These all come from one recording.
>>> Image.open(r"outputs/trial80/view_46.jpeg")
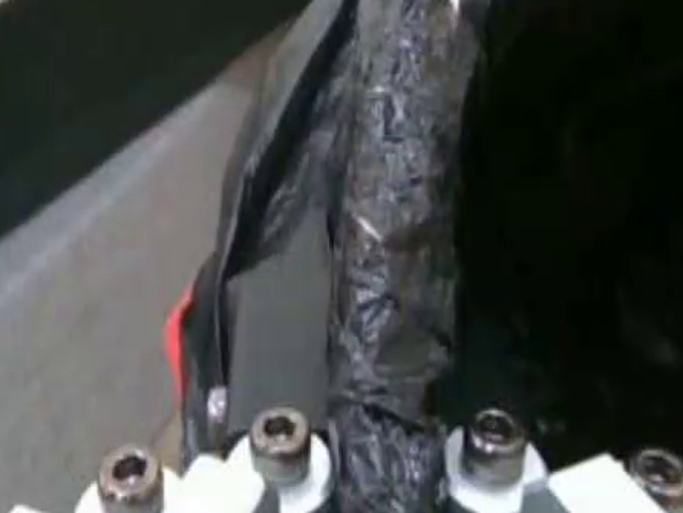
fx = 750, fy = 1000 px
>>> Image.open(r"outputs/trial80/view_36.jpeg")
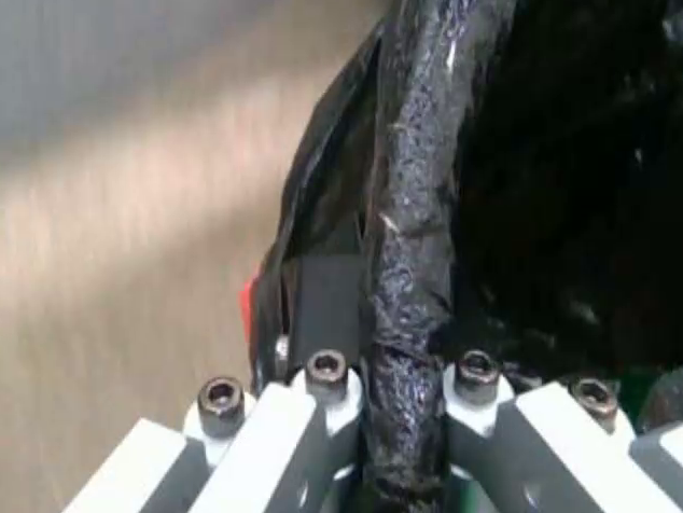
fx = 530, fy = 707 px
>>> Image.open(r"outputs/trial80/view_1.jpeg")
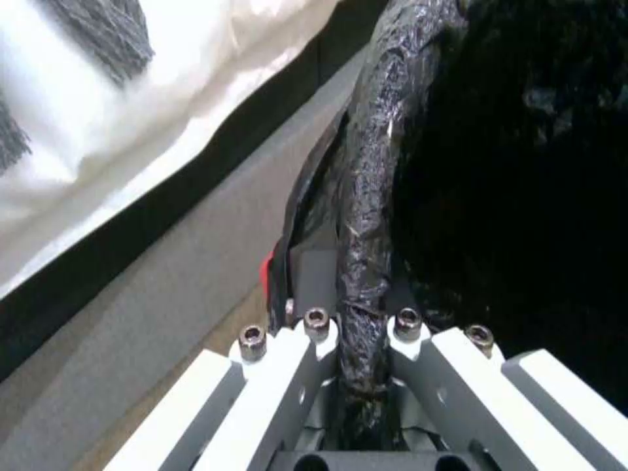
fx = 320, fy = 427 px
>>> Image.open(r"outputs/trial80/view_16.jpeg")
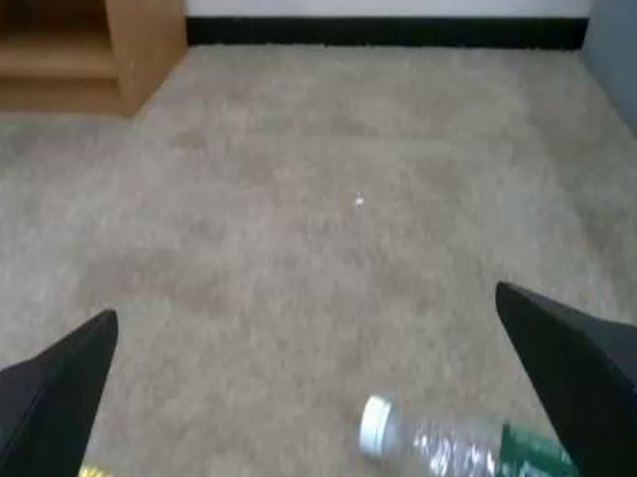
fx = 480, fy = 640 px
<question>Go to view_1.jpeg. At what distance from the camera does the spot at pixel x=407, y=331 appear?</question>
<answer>Estimated at 0.092 m.</answer>
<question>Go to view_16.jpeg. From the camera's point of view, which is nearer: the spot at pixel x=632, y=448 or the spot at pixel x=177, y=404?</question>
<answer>Going with the spot at pixel x=632, y=448.</answer>
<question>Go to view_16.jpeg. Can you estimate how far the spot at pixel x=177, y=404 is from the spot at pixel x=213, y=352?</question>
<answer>Looks like 0.054 m.</answer>
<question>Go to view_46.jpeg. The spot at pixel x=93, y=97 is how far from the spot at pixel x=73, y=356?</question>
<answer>Straight line: 0.127 m.</answer>
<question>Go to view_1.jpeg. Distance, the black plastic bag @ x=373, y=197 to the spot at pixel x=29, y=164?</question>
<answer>Just about 0.201 m.</answer>
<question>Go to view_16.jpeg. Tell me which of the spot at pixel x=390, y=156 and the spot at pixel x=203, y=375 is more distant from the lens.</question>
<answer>Probably the spot at pixel x=390, y=156.</answer>
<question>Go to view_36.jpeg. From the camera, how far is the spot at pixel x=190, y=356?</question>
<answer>Somewhere near 0.419 m.</answer>
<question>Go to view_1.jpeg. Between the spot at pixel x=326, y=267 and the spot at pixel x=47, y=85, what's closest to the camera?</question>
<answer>The spot at pixel x=326, y=267 is closest.</answer>
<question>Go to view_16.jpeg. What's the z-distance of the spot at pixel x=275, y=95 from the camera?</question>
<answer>I'd estimate 0.863 m.</answer>
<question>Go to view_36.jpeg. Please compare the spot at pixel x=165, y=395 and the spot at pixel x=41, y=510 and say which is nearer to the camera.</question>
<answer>The spot at pixel x=41, y=510 is closest.</answer>
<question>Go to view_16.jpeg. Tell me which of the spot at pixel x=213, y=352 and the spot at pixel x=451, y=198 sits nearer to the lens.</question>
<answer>The spot at pixel x=213, y=352 sits closer.</answer>
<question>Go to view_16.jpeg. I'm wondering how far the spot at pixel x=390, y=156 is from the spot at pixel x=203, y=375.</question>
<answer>Looks like 0.392 m.</answer>
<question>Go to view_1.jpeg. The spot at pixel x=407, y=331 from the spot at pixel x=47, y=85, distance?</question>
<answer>Somewhere around 0.216 m.</answer>
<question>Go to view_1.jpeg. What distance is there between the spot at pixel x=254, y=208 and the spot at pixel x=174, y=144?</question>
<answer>Just about 0.206 m.</answer>
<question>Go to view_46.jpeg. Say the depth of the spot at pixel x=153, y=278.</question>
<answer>Roughly 0.547 m from the viewpoint.</answer>
